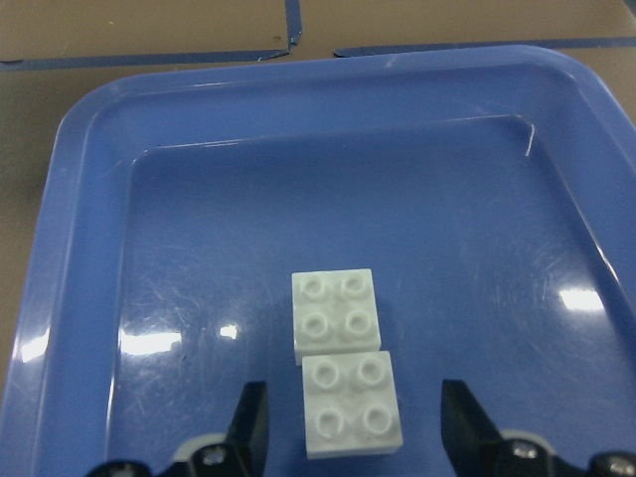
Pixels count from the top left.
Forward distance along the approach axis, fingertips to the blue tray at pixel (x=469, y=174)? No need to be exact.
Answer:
Close to 10 centimetres.
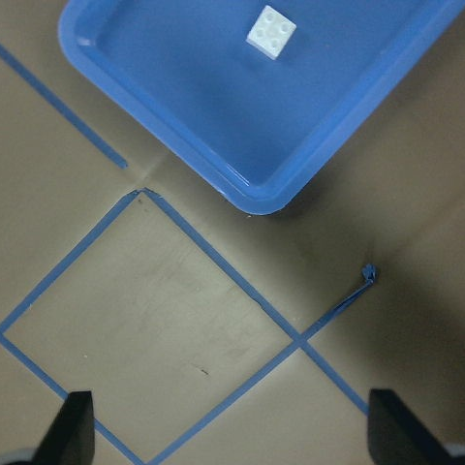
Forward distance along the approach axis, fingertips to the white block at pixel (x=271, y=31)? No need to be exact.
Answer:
Close to 27 centimetres.
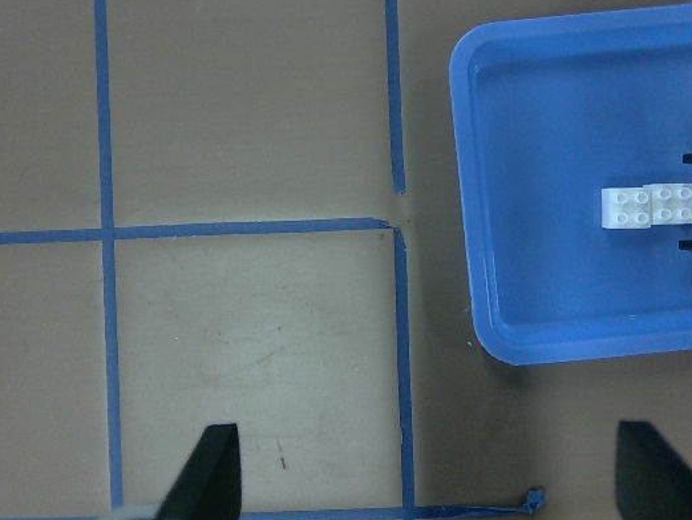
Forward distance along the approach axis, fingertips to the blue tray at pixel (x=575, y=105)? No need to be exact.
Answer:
Close to 36 centimetres.
